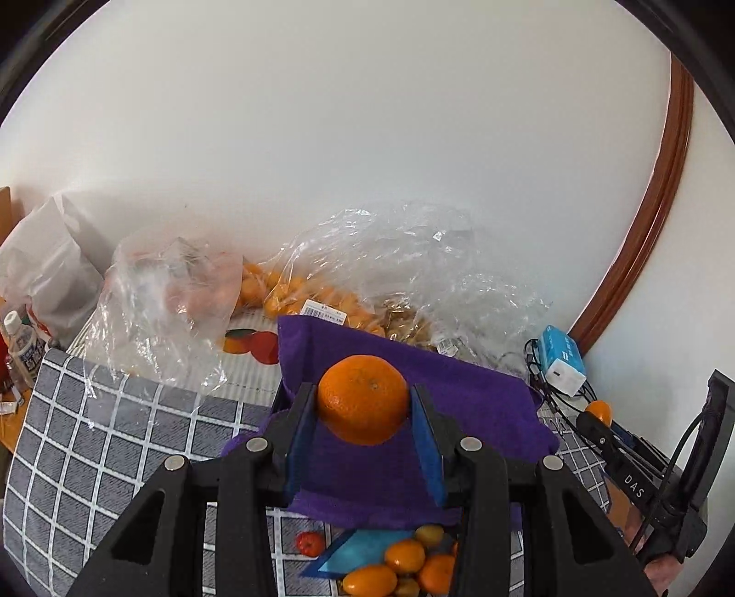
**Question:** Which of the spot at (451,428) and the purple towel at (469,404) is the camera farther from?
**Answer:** purple towel at (469,404)

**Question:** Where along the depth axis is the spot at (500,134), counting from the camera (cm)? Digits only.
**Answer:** 32.3

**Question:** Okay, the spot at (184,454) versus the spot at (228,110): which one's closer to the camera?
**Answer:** spot at (184,454)

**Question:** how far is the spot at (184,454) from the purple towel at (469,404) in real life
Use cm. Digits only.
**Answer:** 33.3

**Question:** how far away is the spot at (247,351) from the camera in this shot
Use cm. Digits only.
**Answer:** 30.8

